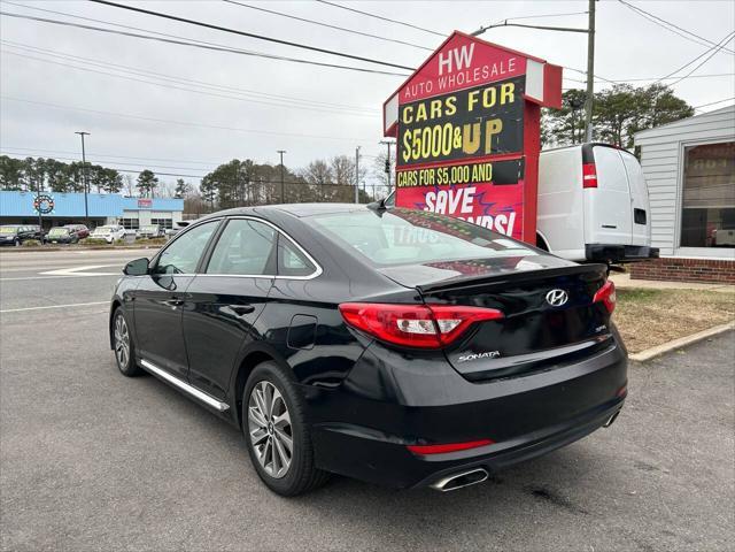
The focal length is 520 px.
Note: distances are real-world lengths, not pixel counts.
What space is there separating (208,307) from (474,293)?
71.2 inches

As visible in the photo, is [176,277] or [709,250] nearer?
[176,277]

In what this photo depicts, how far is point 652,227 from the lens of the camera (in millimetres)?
11281

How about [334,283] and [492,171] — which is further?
[492,171]

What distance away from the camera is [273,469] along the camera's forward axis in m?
2.78

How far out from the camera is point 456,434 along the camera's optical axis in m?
2.11

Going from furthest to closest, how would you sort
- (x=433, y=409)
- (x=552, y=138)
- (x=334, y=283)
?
(x=552, y=138), (x=334, y=283), (x=433, y=409)

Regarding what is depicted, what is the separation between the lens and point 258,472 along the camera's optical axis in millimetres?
2893

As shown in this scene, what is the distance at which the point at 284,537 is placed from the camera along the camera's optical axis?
243 cm

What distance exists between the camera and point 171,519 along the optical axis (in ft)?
8.50

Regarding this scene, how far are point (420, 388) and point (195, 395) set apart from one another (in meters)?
1.95

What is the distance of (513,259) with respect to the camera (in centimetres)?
275

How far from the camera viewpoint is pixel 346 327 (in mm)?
2295

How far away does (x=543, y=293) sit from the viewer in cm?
239

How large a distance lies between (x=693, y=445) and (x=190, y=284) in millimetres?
3461

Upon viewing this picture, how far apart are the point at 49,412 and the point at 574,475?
3.81 meters

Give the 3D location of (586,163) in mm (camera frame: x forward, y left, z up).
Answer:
(7156, -2991, 1531)

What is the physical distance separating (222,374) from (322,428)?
1010 mm

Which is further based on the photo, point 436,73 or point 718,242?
point 718,242

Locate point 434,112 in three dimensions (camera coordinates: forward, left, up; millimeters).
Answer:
(7555, -970, 2362)

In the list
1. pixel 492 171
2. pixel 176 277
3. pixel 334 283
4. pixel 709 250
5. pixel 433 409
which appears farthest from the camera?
pixel 709 250

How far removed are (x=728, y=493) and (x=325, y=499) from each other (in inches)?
83.9

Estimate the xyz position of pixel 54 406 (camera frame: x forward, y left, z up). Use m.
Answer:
(4.20, 2.51, -1.05)
